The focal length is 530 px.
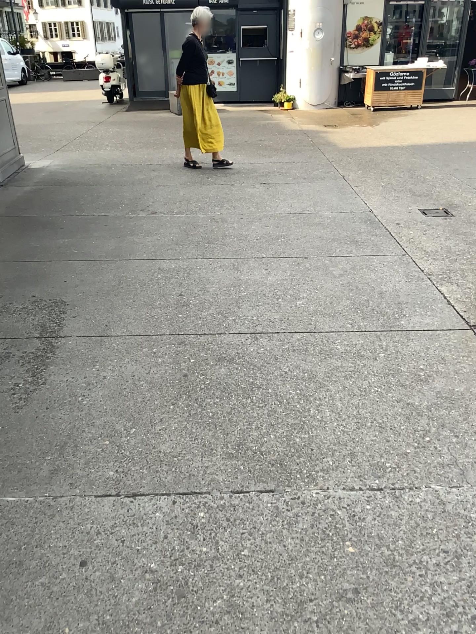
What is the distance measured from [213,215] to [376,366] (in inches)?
104

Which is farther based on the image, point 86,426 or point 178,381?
point 178,381

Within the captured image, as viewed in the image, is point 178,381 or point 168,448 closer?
point 168,448

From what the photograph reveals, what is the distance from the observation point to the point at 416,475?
188 centimetres

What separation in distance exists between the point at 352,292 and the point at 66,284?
1841mm

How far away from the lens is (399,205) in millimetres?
4969

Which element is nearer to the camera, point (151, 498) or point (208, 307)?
point (151, 498)

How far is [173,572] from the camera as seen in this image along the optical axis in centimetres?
156

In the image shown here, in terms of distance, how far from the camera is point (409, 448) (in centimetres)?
200

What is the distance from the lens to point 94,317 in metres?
3.04

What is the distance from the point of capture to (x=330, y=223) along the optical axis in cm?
453

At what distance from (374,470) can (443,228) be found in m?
2.98

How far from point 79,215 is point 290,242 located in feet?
6.59

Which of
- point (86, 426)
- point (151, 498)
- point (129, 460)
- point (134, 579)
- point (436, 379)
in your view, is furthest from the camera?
point (436, 379)

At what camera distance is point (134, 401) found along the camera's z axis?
231 cm

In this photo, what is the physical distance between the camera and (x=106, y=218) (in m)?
4.73

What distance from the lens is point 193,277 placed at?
139 inches

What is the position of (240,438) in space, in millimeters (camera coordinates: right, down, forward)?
(14, 508, 2086)

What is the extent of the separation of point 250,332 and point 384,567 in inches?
58.5

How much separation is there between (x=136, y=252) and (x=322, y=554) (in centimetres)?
282

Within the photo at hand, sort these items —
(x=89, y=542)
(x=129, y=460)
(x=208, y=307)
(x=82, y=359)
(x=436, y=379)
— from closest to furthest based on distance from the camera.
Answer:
(x=89, y=542) → (x=129, y=460) → (x=436, y=379) → (x=82, y=359) → (x=208, y=307)

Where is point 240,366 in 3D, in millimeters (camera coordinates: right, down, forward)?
(17, 273, 2545)

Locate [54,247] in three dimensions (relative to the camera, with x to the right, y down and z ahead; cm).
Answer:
(-142, -49, 410)
